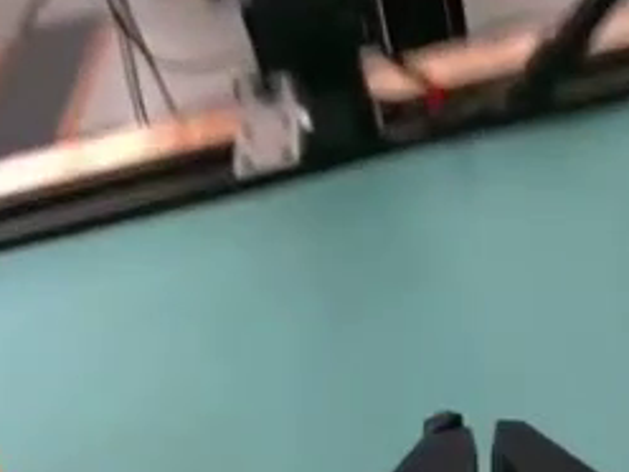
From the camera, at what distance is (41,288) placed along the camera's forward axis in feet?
1.949

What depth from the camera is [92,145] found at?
0.743 meters

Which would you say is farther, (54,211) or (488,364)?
(54,211)

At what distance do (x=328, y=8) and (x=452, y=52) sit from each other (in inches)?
7.42

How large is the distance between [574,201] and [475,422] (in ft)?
0.624

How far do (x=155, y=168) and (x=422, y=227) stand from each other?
24.3 cm

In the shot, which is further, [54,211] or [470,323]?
[54,211]

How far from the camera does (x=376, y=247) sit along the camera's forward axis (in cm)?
53.2

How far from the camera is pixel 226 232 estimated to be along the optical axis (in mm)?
593

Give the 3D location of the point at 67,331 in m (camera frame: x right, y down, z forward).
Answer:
(-0.157, 0.062, 0.546)

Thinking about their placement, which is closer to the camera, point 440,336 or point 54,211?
point 440,336

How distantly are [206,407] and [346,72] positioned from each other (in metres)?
0.273

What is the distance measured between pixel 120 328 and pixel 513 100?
0.321 m

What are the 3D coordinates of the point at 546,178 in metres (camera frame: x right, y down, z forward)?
(0.158, -0.038, 0.547)

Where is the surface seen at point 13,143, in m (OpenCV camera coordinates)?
(-0.983, -0.298, 2.884)

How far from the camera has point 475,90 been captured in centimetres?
64.6

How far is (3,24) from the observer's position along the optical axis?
3982 mm

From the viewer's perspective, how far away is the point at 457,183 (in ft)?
1.864

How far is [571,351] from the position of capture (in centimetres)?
41.5

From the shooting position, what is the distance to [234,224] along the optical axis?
1.956 feet

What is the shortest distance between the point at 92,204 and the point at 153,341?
178 mm
